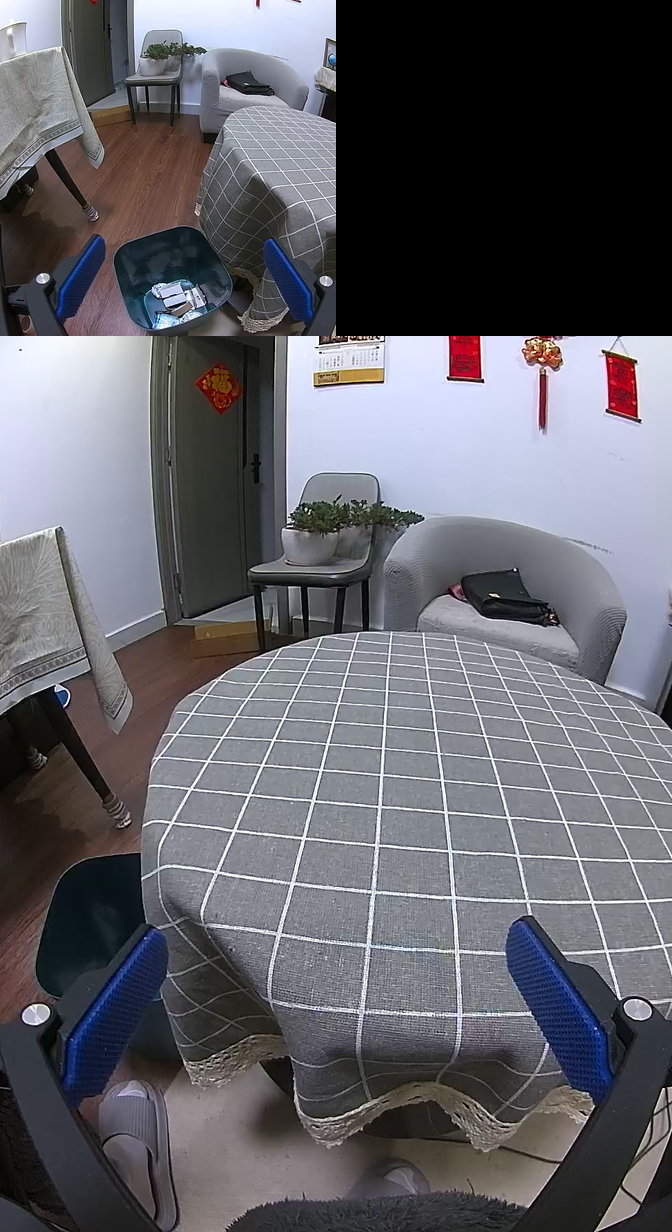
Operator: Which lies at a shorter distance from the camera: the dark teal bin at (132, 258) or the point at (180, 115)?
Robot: The dark teal bin at (132, 258) is nearer.
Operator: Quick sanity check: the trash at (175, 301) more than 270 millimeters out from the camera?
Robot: Yes.
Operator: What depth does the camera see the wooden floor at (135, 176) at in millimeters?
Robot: 1115 millimeters.
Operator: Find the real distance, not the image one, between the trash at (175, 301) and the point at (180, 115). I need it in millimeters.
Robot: 1612 millimeters or so.
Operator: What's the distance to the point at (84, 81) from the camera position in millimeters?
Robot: Estimated at 2217 millimeters.
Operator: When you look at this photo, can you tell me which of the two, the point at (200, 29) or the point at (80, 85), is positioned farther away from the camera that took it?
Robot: The point at (80, 85) is further away.
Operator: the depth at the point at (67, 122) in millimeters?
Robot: Roughly 524 millimeters from the viewpoint.
